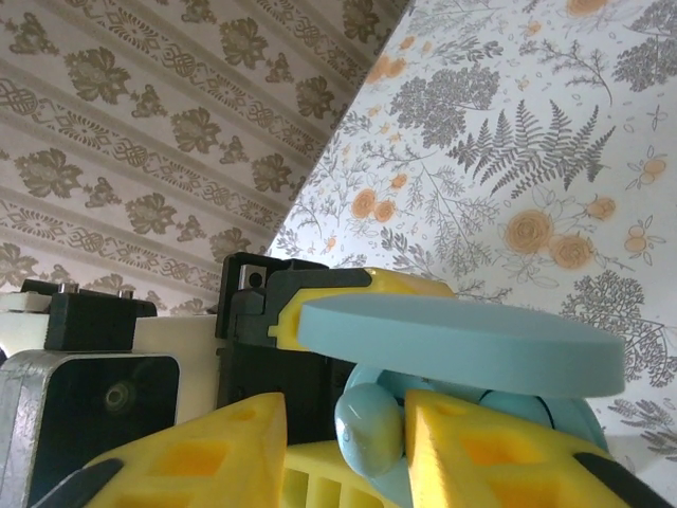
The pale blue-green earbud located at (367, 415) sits 0.005 meters from the gripper's fingertips.
